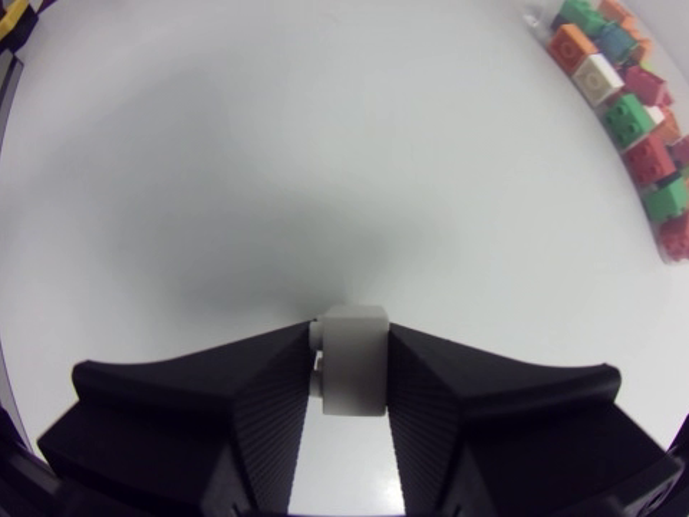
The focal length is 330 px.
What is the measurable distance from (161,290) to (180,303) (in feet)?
0.04

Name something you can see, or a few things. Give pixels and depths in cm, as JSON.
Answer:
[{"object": "white brick", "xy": [353, 361], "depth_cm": 9.3}]

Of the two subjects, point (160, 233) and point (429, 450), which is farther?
point (160, 233)

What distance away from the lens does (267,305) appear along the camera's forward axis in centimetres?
14.4

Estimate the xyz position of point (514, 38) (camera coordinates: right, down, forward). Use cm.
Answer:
(13.8, -17.7, 19.3)

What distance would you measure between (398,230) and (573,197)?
4.70 inches

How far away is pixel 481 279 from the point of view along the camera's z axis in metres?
0.15

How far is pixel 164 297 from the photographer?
142mm

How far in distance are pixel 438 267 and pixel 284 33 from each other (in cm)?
17.9

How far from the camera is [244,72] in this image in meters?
0.17

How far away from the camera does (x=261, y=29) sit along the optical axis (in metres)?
0.18

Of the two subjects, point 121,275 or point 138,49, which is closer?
point 121,275

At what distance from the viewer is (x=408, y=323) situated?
146mm

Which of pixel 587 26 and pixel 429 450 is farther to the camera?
pixel 587 26

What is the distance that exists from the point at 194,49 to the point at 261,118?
90mm

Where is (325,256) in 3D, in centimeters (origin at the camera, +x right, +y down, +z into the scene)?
(-0.9, -0.1, 15.0)

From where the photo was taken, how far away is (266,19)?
18.2 centimetres

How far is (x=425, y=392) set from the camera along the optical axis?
5.9cm
